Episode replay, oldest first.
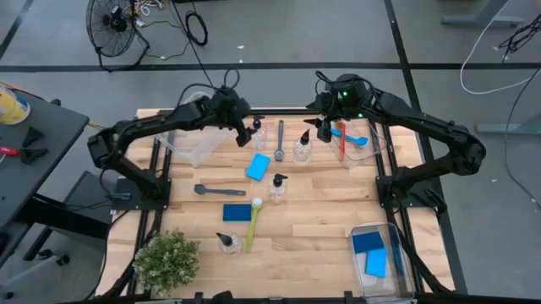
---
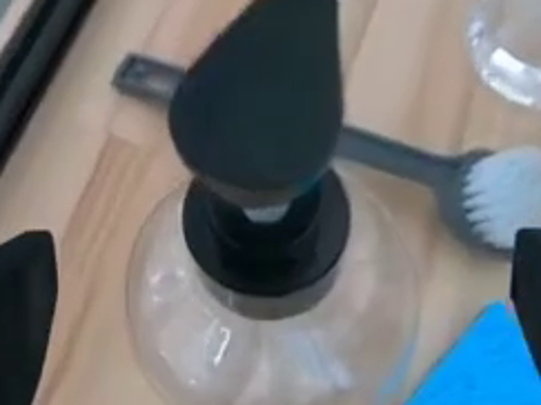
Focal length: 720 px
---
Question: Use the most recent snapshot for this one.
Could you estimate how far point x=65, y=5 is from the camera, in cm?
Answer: 33.3 cm

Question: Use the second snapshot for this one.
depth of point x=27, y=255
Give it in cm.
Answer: 9.4 cm

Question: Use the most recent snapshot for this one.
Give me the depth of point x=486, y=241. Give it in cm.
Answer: 27.8 cm

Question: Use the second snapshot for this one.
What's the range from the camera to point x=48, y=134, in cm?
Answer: 32.3 cm

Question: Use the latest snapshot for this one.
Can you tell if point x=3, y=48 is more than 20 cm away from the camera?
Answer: Yep

